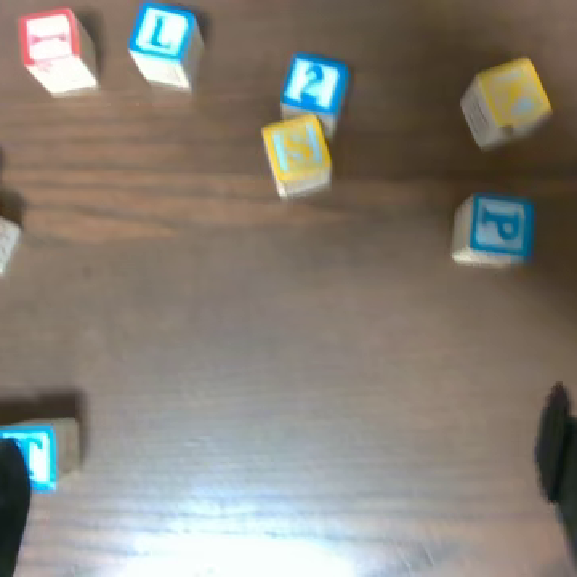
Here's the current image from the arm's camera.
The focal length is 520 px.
The yellow cube at pixel <292, 137> is roughly 3.1 centimetres across.
In camera coordinates, the yellow cube at pixel <292, 137> has a depth of 27.0 centimetres.
